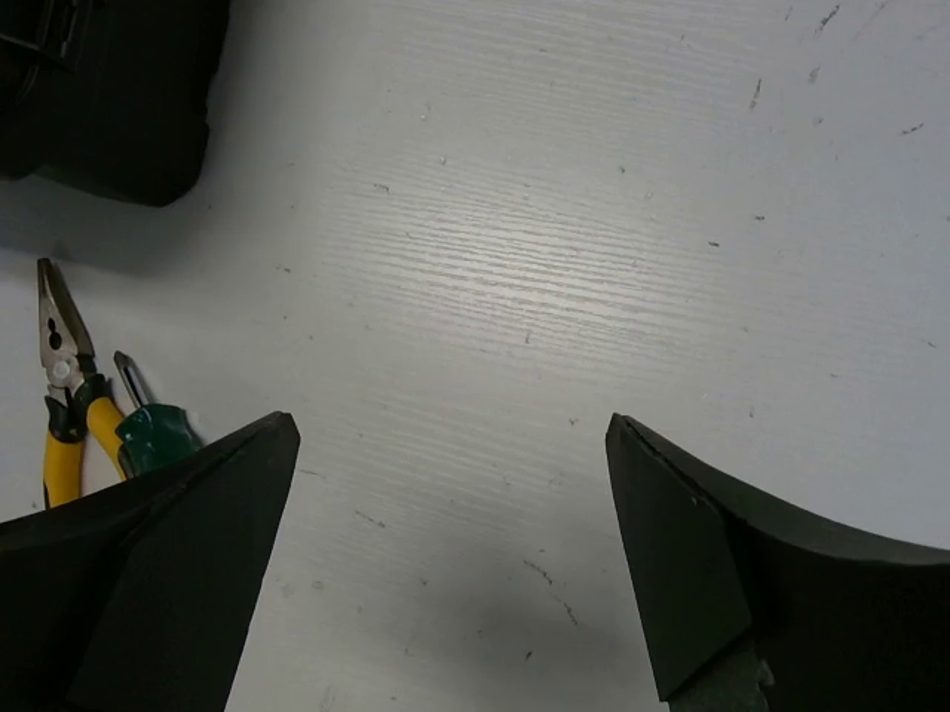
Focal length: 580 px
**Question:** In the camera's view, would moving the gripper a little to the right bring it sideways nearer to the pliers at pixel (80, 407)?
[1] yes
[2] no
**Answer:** [2]

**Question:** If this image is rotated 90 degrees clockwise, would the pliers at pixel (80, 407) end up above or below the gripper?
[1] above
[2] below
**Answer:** [1]

